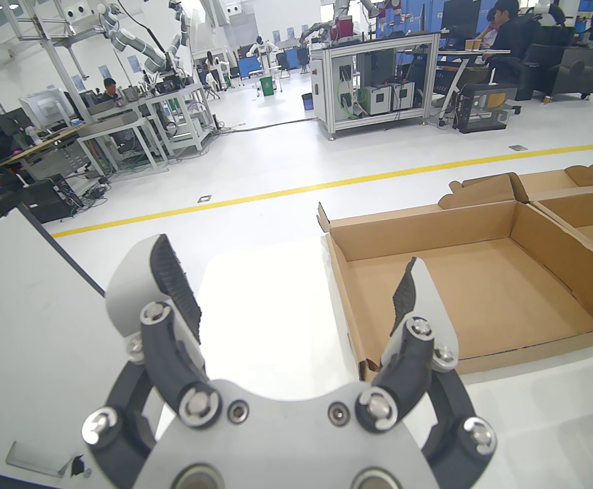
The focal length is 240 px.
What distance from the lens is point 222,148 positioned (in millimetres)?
3392

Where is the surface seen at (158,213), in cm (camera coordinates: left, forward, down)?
(133.3, 222.4, -30.6)

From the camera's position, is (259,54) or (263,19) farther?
(259,54)

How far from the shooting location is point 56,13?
2903 mm

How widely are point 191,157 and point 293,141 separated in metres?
1.500

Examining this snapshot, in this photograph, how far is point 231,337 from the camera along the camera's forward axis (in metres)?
0.342

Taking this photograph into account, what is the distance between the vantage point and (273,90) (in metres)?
5.819

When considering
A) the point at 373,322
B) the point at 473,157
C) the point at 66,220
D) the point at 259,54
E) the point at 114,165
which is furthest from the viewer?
the point at 259,54

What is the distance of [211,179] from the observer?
2.611 m

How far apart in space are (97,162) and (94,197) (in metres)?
0.763

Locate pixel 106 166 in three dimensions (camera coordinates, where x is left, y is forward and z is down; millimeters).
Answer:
(2866, 3371, -1183)

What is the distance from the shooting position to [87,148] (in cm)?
296.3

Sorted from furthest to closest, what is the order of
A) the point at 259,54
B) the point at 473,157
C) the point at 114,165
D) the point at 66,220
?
the point at 259,54 > the point at 114,165 > the point at 66,220 > the point at 473,157

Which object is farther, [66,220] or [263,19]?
[263,19]

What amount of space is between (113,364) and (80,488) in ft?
0.770

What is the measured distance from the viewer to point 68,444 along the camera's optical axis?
1.212ft

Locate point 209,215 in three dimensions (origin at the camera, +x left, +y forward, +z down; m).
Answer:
(0.751, 2.027, -0.251)

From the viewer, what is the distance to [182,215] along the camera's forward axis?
2.092m

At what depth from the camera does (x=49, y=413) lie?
1.174ft

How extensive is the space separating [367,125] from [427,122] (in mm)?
711

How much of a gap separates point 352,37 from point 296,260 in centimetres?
321.6

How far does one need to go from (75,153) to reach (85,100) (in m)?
1.038

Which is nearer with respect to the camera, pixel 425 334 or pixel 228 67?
pixel 425 334
